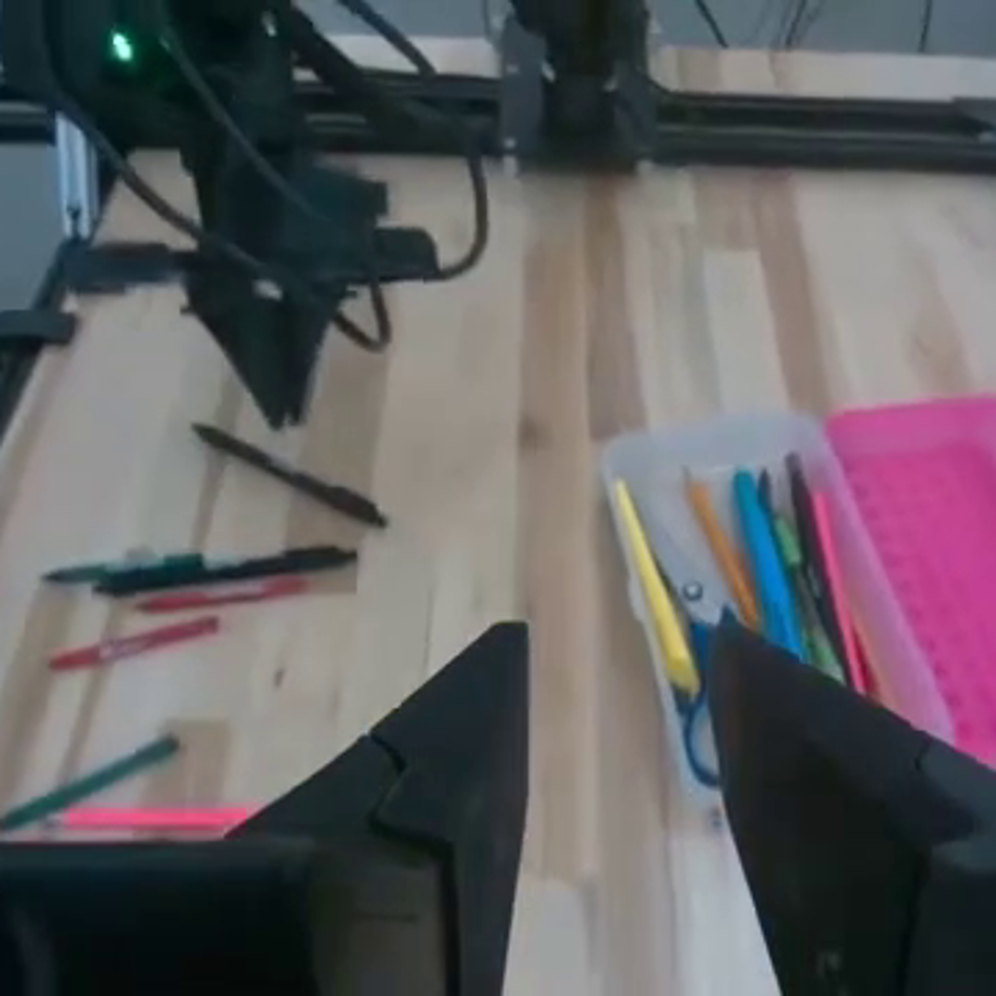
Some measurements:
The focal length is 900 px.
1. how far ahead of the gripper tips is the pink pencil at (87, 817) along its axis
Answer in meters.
The pink pencil at (87, 817) is 0.248 m ahead.
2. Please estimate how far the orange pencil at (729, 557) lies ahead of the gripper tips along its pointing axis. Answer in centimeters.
About 36.9 cm.
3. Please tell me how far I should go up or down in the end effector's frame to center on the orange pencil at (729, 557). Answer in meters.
Shift 0.152 m down.
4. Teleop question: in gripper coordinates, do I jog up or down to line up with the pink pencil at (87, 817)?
The gripper should go down.
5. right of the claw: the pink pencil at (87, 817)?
no
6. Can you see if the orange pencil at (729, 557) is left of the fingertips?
no
